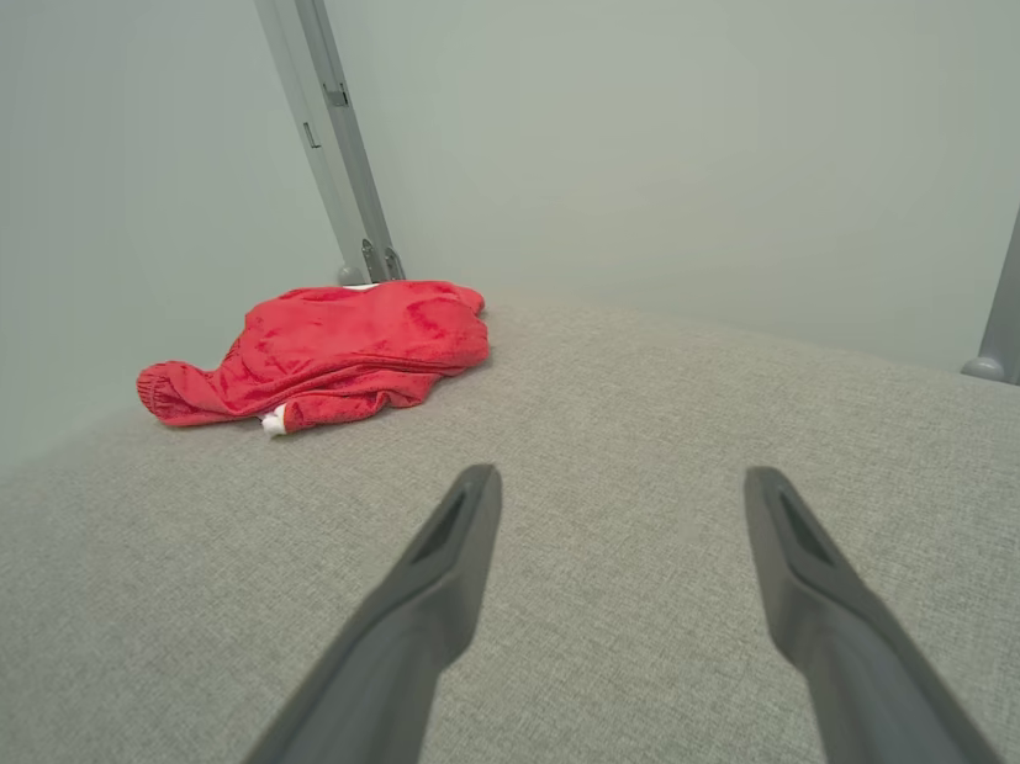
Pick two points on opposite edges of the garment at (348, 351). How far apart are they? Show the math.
Physical size ≈ 23.2 cm
Edges: (137, 388), (486, 327)
Size in the image = sqrt((486 - 137)^2 + (388 - 327)^2) = 354 px
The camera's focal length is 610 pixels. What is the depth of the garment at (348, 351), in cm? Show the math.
Distance = focal length * physical size / size in the image = 610 * 23.2 / 354 = 40.0 cm
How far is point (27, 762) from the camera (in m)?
0.23
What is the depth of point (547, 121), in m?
0.79
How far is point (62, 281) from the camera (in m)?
0.74
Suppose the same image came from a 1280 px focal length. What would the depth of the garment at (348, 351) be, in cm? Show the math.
Distance = focal length * physical size / size in the image = 1280 * 23.2 / 354 = 83.9 cm
